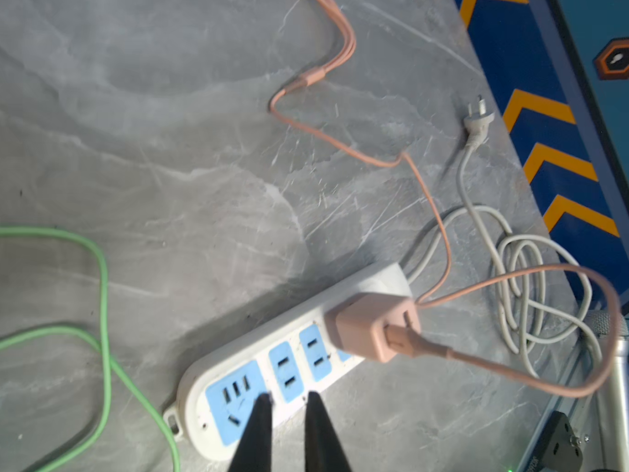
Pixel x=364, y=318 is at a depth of 18.9 cm.
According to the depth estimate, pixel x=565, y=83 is 44.8 cm from the camera.
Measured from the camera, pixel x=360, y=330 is 18.9 cm away.
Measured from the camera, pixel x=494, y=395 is 35.6 cm away.
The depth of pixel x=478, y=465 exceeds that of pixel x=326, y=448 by 25.6 cm.
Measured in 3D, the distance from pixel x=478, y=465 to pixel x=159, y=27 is 46.8 cm.
